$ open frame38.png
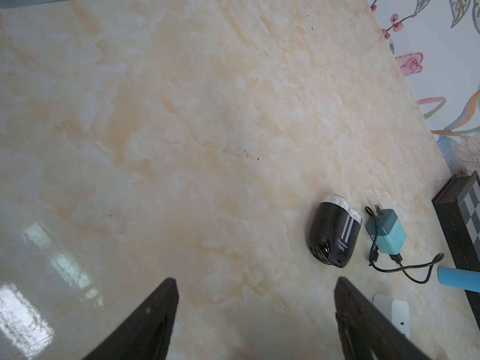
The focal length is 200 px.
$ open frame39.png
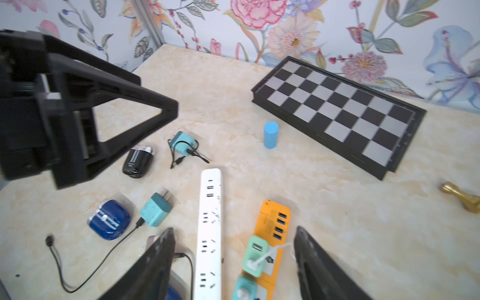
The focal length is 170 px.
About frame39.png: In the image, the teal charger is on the left.
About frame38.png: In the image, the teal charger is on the right.
